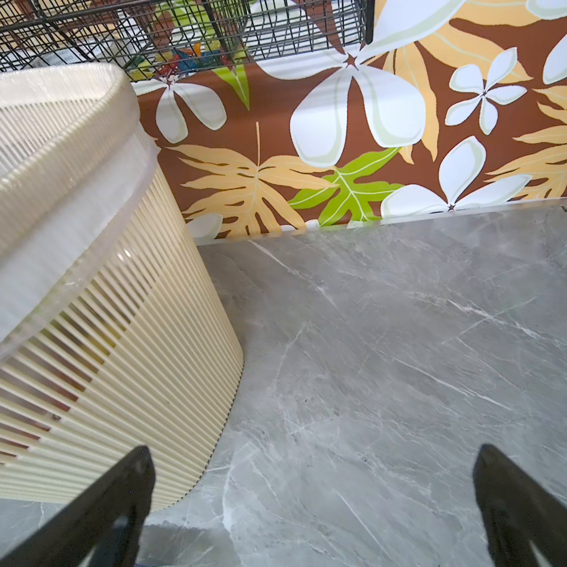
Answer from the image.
The side offset from the fingertips to the beige slatted bin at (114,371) works out to 0.12 metres left.
